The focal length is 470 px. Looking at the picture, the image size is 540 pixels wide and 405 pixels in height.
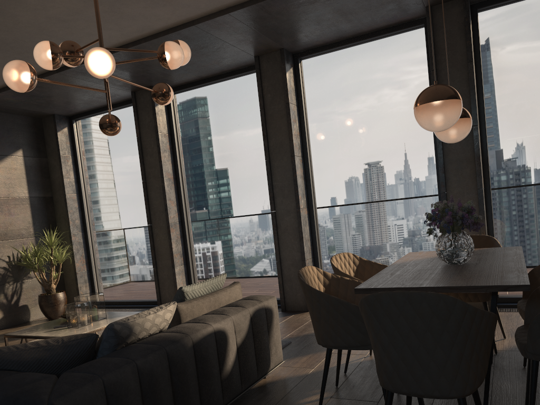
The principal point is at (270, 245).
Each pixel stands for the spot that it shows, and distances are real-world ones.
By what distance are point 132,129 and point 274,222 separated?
2748 millimetres

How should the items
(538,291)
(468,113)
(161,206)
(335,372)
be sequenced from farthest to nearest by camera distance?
(161,206) > (335,372) > (468,113) > (538,291)

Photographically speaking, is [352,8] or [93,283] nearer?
[352,8]

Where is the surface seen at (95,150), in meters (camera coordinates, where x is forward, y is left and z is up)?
(7.10, 2.66, 1.44)

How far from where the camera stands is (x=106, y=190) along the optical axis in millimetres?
7075

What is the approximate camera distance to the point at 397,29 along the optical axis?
489 cm

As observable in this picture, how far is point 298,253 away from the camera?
5.44 m

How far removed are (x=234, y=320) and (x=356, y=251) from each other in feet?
9.19

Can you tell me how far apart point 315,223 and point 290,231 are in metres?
0.32

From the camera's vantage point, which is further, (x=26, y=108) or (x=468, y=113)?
(x=26, y=108)

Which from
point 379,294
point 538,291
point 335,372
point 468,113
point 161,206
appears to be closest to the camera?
point 379,294

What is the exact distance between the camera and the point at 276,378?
11.0ft

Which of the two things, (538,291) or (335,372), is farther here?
(335,372)

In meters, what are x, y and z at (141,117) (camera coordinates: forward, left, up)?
(6.28, 1.73, 1.72)

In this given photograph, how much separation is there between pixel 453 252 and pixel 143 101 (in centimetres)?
490

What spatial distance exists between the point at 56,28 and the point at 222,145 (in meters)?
2.35

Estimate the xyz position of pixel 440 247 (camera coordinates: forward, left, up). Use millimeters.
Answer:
(2731, -1000, -14)

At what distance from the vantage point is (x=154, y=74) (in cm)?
564

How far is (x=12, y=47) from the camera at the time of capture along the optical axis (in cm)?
454

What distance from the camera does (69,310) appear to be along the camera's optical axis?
14.2ft

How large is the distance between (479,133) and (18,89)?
3.99 meters

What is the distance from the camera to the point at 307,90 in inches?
215

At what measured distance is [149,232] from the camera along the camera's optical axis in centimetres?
640
